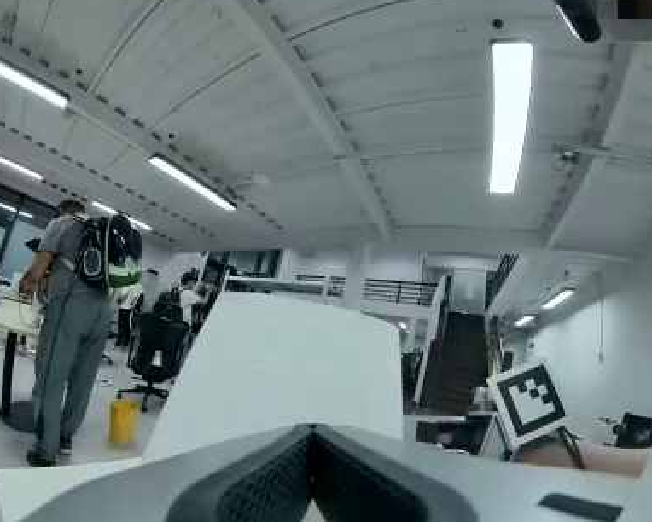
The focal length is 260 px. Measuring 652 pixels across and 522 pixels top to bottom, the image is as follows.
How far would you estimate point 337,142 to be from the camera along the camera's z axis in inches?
83.68

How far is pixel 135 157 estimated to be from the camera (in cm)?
285.0

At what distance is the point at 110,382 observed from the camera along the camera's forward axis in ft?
7.14

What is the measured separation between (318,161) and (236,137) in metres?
0.88

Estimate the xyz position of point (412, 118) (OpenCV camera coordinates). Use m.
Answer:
(0.685, -1.142, 1.937)

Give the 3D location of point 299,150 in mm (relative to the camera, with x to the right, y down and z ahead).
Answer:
(-258, -1137, 2594)

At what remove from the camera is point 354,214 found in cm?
354.9

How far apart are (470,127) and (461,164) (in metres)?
0.44

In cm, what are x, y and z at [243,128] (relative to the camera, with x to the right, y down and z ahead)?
(-78.4, -132.1, 237.4)

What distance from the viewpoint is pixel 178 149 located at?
2.71 m

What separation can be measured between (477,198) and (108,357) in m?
5.38

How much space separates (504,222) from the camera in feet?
9.16

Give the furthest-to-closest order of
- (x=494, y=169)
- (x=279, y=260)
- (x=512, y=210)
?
(x=279, y=260) → (x=512, y=210) → (x=494, y=169)

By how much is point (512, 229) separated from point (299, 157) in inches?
103.91

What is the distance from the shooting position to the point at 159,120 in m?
2.28

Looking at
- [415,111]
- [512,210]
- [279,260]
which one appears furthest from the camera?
[279,260]

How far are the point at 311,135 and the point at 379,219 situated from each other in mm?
1298

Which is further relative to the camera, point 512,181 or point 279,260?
point 279,260

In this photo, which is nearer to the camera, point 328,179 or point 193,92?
point 193,92

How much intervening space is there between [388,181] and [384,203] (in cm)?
42.4

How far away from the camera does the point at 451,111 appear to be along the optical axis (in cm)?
177.4

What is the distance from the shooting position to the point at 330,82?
1.78 metres

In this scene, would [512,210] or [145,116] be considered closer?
[145,116]
